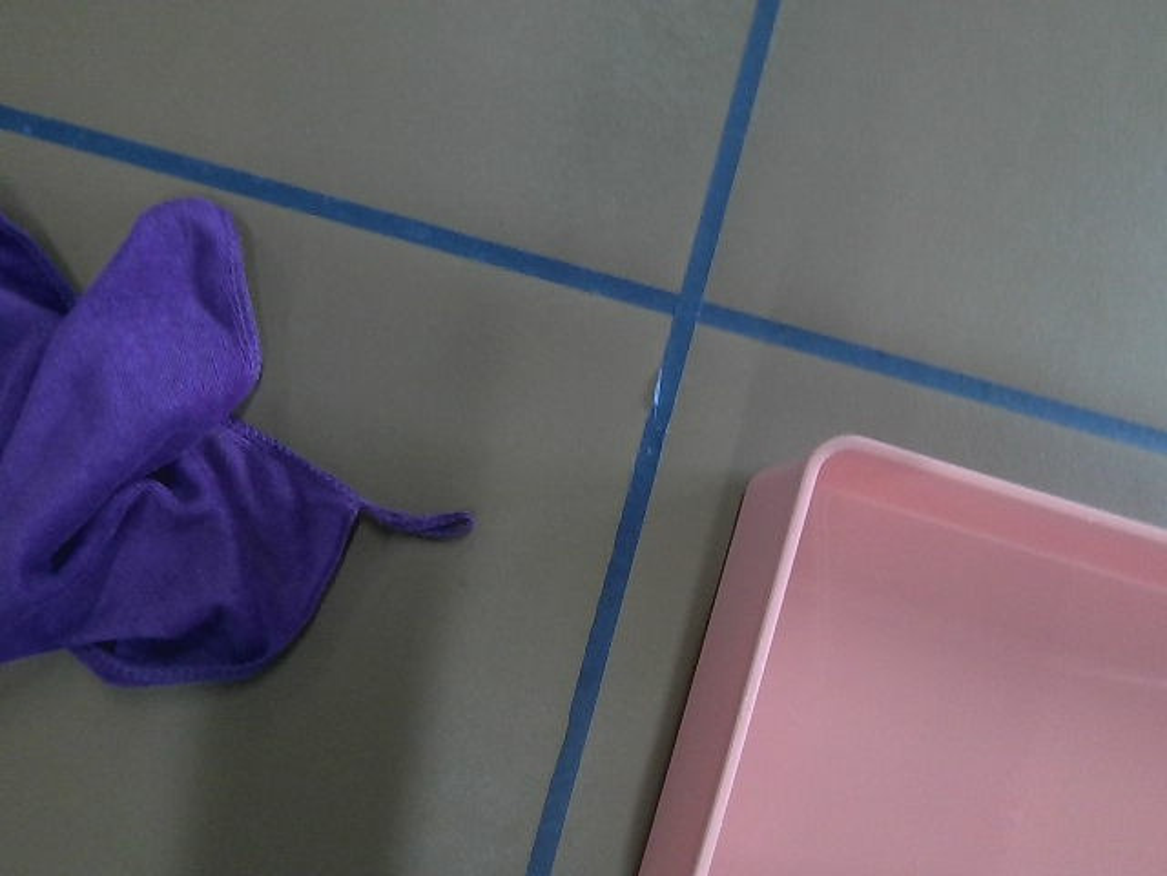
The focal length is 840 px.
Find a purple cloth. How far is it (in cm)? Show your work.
Location: (172, 542)
Opposite edges: (236, 234), (236, 677)
Apparent size = 677 − 234 = 443 px
Actual size ≈ 18.4 cm
Distance = focal length × actual size ÷ apparent size = 840 × 18.4 ÷ 443 = 34.9 cm
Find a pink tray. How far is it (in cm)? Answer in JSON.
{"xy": [930, 692], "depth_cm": 37.2}
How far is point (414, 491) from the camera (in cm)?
36.4
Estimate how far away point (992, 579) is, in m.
0.376
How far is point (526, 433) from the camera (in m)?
0.367
